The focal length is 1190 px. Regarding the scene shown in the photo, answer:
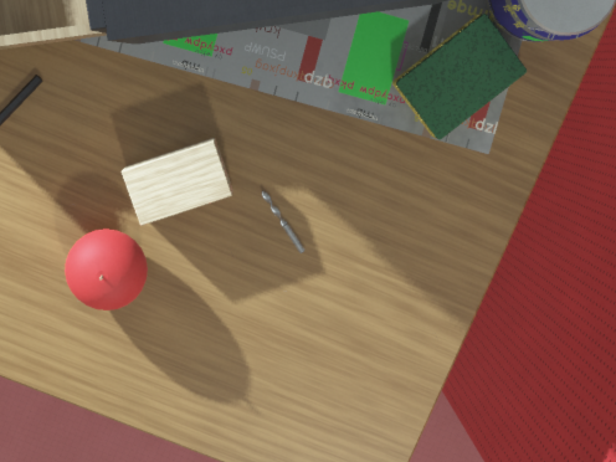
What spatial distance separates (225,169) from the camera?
3.405 feet

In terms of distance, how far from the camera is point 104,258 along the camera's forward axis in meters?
0.993

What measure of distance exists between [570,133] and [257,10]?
1038 mm

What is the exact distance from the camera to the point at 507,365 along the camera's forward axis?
161.2cm

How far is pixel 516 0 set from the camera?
94.0cm

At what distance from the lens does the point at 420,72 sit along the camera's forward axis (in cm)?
101.5

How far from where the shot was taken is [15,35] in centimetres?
93.9

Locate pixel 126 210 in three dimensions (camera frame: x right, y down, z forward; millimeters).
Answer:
(-160, -18, 1051)

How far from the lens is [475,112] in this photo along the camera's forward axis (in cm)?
102.3

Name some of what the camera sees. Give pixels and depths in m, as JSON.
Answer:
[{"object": "block", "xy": [178, 181], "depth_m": 1.004}, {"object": "sponge", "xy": [460, 76], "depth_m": 1.017}]

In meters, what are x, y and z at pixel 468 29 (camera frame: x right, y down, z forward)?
(0.137, -0.172, 1.012)

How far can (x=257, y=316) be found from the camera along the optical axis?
1071 millimetres

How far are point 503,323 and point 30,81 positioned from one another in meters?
0.895
